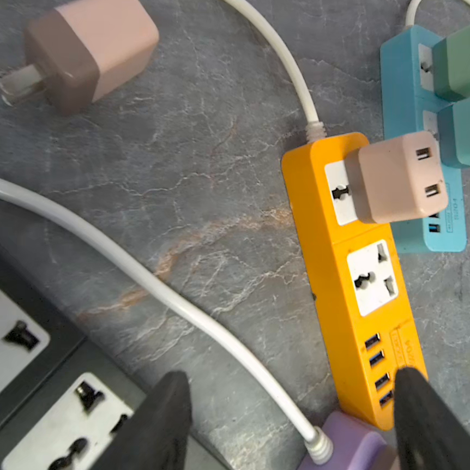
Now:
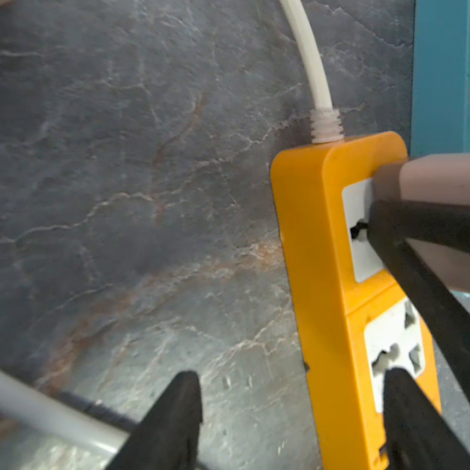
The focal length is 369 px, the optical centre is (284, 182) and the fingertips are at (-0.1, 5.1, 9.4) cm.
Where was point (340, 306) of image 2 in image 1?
[329, 239]
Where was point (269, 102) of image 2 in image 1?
[278, 121]
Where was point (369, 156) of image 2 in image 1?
[342, 146]
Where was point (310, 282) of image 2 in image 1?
[309, 229]
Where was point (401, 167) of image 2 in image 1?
[359, 149]
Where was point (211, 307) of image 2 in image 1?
[247, 246]
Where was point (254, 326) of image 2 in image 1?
[276, 263]
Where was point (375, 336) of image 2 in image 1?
[355, 262]
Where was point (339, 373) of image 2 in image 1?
[332, 290]
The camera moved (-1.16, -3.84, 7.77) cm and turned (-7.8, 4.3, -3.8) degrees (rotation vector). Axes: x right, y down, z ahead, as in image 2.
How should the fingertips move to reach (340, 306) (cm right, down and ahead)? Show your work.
In image 1: (329, 239)
Lens distortion: small
Without the rotation = (329, 239) rotated by (7.8, -4.3, 3.8) degrees = (299, 190)
Shift in y = 190 - 306 = -116 px
Pixels from centre = 190 - 182 = 8 px
Depth = (focal length * move down - pixels from centre * move ahead) / shift = (369 * (-3.84) - 8 * 7.77) / (-116) = (-1416.96 - 62.16) / (-116) = -1479.12 / (-116) = 12.8 cm
Right of the camera: about 1.9 cm
Down from the camera: about 4.0 cm
Offset = (right, down, depth) - fingertips = (1.9, 4.0, 12.8) - (-0.1, 5.1, 9.4) = (2.0, -1.1, 3.4) cm
Between the fingers? no
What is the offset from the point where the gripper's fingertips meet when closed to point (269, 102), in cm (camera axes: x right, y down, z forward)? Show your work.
In image 1: (278, 121)
Lens distortion: small
Without the rotation = (278, 121) rotated by (7.8, -4.3, 3.8) degrees = (255, 66)
Shift in y = 66 - 102 = -36 px
Pixels from centre = 66 - 182 = -116 px
Depth = (focal length * move down - pixels from centre * move ahead) / shift = (369 * (-3.84) - (-116) * 7.77) / (-36) = (-1416.96 - (-901.32)) / (-36) = -515.64 / (-36) = 14.3 cm
Right of the camera: about -0.6 cm
Down from the camera: about -2.9 cm
Offset = (right, down, depth) - fingertips = (-0.6, -2.9, 14.3) - (-0.1, 5.1, 9.4) = (-0.5, -8.0, 4.9) cm
Between the fingers? no
